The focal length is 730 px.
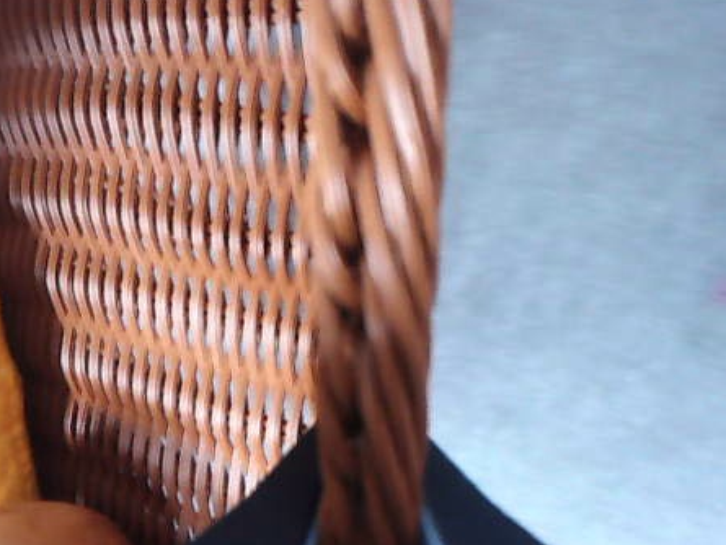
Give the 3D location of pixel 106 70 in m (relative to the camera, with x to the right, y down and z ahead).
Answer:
(-0.064, -0.050, 0.187)

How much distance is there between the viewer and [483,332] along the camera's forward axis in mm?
305

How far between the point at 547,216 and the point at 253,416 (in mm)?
162

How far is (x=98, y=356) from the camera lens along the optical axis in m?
0.198

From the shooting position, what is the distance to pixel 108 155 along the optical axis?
0.188 m

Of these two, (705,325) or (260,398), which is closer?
(260,398)

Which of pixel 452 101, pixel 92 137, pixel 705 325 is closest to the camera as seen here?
pixel 92 137

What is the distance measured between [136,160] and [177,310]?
39mm

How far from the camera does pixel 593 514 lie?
300 mm

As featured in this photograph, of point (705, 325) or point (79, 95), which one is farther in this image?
point (705, 325)

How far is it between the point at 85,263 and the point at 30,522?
0.067 meters

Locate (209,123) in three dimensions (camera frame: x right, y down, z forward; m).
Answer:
(-0.035, -0.034, 0.171)

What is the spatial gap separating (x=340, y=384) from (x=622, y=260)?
21.7 cm

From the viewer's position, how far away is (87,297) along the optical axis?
0.197 metres

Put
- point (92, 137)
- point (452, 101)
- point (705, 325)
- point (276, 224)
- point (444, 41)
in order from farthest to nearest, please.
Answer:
point (452, 101), point (705, 325), point (92, 137), point (276, 224), point (444, 41)

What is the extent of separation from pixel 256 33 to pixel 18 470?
13.7 centimetres

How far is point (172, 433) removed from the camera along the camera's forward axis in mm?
187

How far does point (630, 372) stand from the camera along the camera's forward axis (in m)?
0.287

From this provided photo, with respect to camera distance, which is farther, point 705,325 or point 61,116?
point 705,325

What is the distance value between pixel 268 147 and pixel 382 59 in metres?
0.085

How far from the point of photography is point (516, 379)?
0.993 feet

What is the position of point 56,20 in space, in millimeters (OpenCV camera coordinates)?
(-79, -65, 194)

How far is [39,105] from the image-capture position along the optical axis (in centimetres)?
20.0
